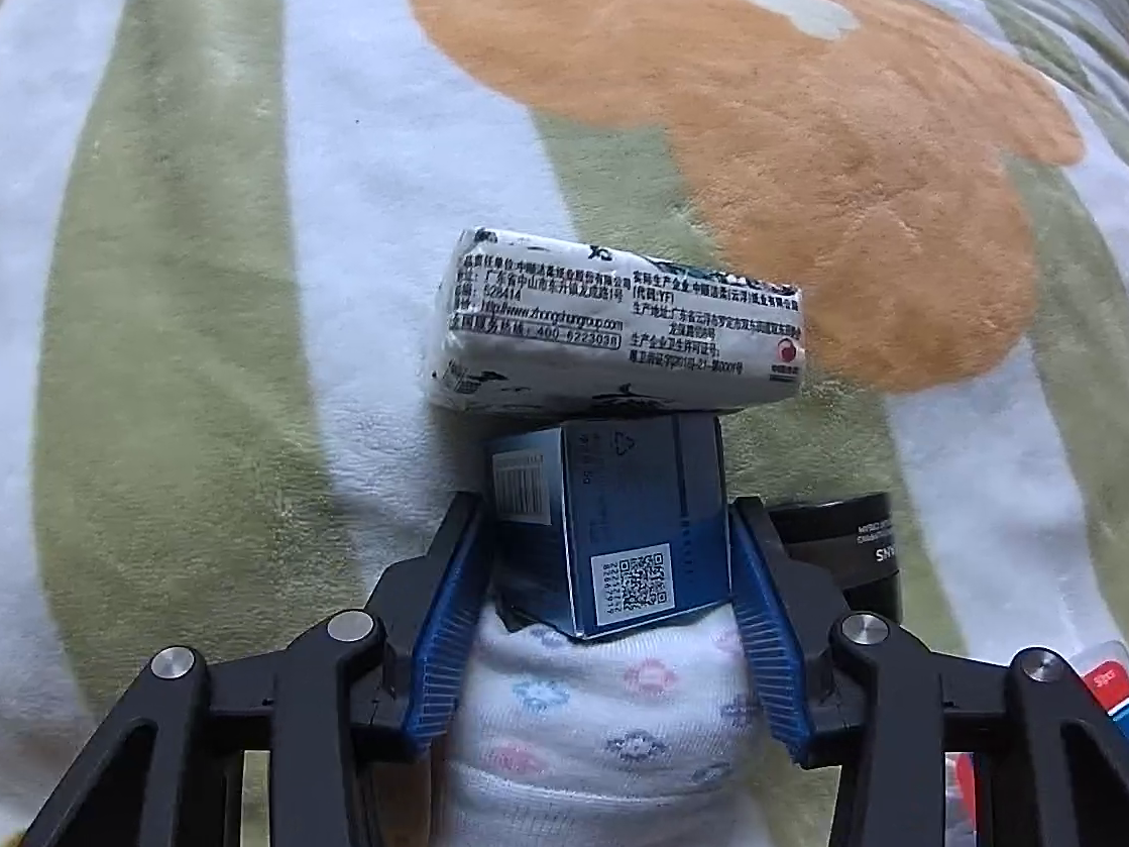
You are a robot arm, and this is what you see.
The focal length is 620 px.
### Find a white patterned sock and give the pixel.
597,746

### Point to a striped flower-print blanket.
204,191

### Give a pixel on a small dark blue box, and its distance along the optical axis in meters.
618,519, 0.100m

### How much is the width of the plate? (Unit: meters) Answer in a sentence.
I can't see the plate here.

### Point to the white tissue pack.
618,322

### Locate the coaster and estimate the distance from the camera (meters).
I can't tell, because I don't see any coaster.

